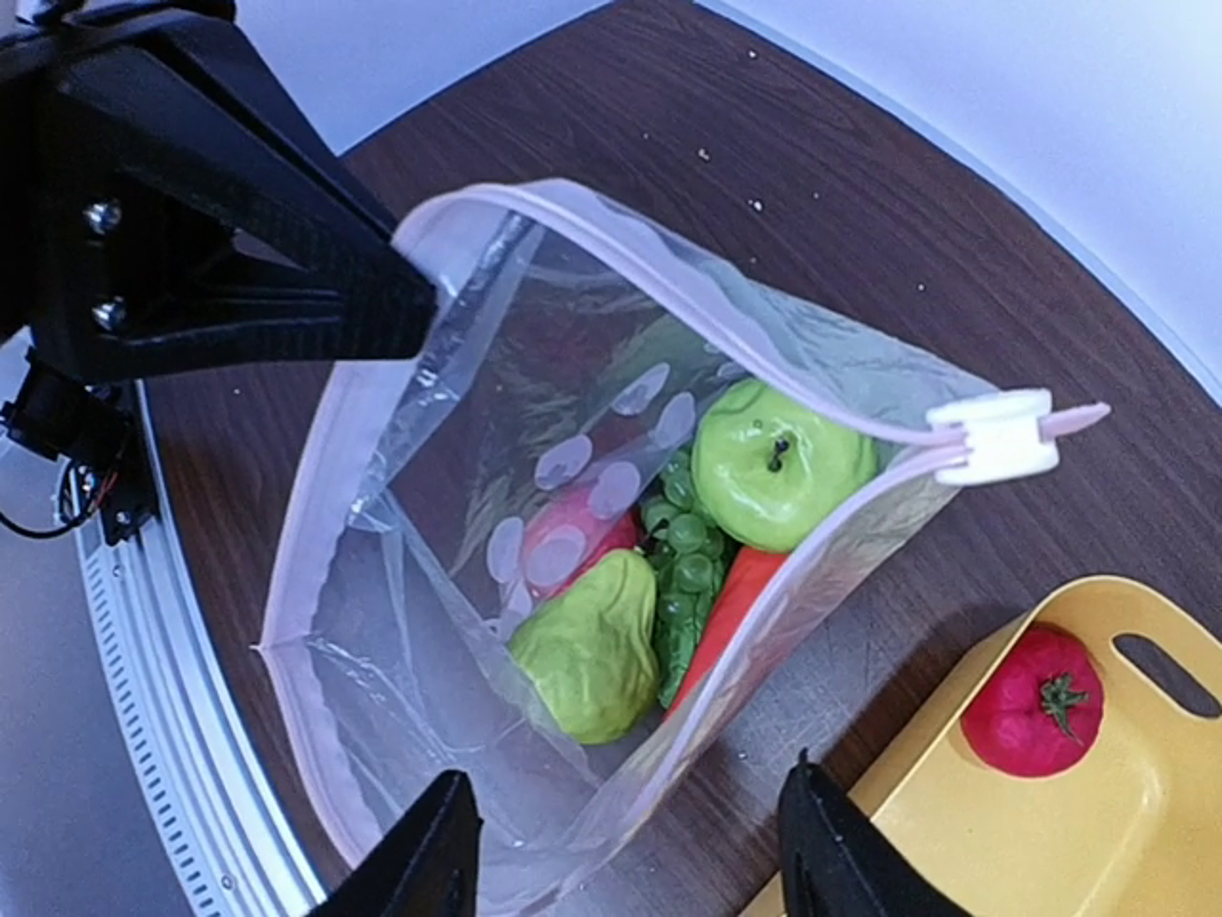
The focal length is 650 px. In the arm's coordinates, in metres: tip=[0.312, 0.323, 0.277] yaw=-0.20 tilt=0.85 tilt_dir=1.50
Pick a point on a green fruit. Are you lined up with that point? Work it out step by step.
Green fruit: at (592, 650)
Going straight down, the gripper lands at: (702, 750)
Gap right in the image ≈ -0.040 m
Gap up in the image ≈ 0.047 m
Image right, in the arm's axes = (cos(yaw), sin(yaw)) = (cos(-0.20), sin(-0.20)) = (0.980, -0.199)
Image up, in the arm's axes = (-sin(yaw), cos(yaw)) = (0.199, 0.980)
Move = gap right · image right + gap up · image up = -0.040 · (0.980, -0.199) + 0.047 · (0.199, 0.980) = (-0.030, 0.054) m
Target = tip + move = (0.312, 0.323) + (-0.030, 0.054) = (0.282, 0.377) m
Distance to move = √((-0.030)² + 0.054²) = 0.062 m
Lined up (within 0.02 m)? 0.062 ≥ 0.02, so no
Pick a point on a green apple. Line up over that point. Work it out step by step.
Green apple: at (779, 459)
Going straight down, the gripper lands at: (702, 750)
Gap right in the image ≈ 0.041 m
Gap up in the image ≈ 0.110 m
Image right, in the arm's axes = (cos(yaw), sin(yaw)) = (cos(-0.20), sin(-0.20)) = (0.980, -0.199)
Image up, in the arm's axes = (-sin(yaw), cos(yaw)) = (0.199, 0.980)
Move = gap right · image right + gap up · image up = 0.041 · (0.980, -0.199) + 0.110 · (0.199, 0.980) = (0.062, 0.100) m
Target = tip + move = (0.312, 0.323) + (0.062, 0.100) = (0.374, 0.423) m
Distance to move = √(0.062² + 0.100²) = 0.118 m
Lined up before the move (within 0.02 m)? 0.118 ≥ 0.02, so no
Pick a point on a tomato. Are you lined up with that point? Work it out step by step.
Tomato: at (1032, 698)
Going straight down, the gripper lands at: (702, 750)
Gap right in the image ≈ 0.163 m
Gap up in the image ≈ 0.007 m
Image right, in the arm's axes = (cos(yaw), sin(yaw)) = (cos(-0.20), sin(-0.20)) = (0.980, -0.199)
Image up, in the arm's axes = (-sin(yaw), cos(yaw)) = (0.199, 0.980)
Move = gap right · image right + gap up · image up = 0.163 · (0.980, -0.199) + 0.007 · (0.199, 0.980) = (0.161, -0.026) m
Target = tip + move = (0.312, 0.323) + (0.161, -0.026) = (0.473, 0.297) m
Distance to move = √(0.161² + (-0.026)²) = 0.163 m
Lined up (within 0.02 m)? 0.163 ≥ 0.02, so no
